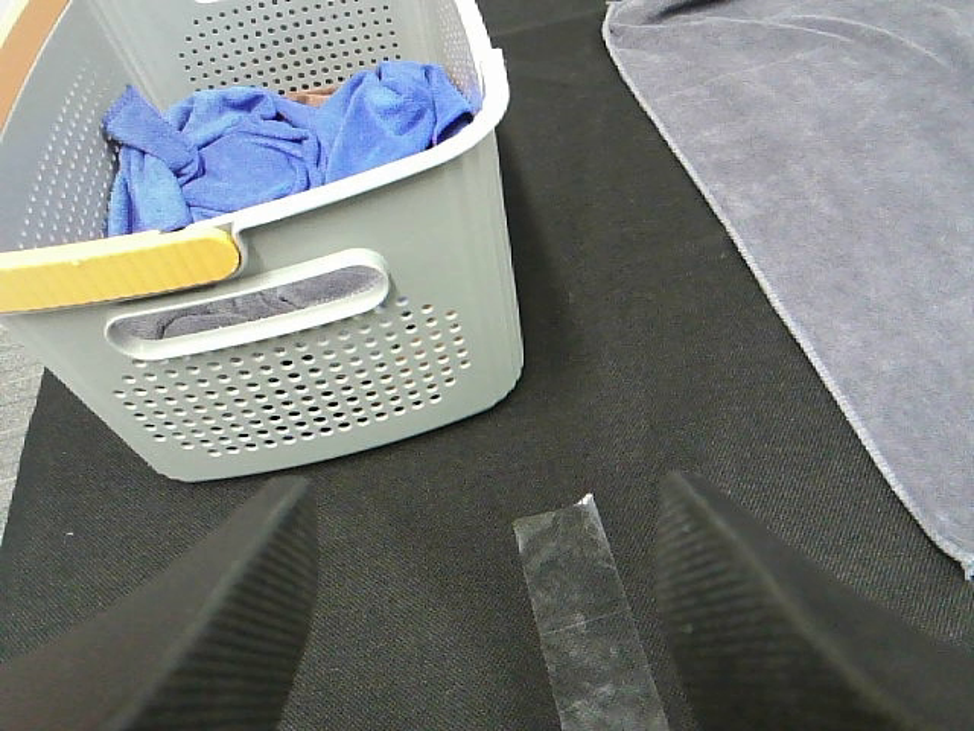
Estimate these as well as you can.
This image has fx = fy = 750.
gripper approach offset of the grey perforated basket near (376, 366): 0.246 m
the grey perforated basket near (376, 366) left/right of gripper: left
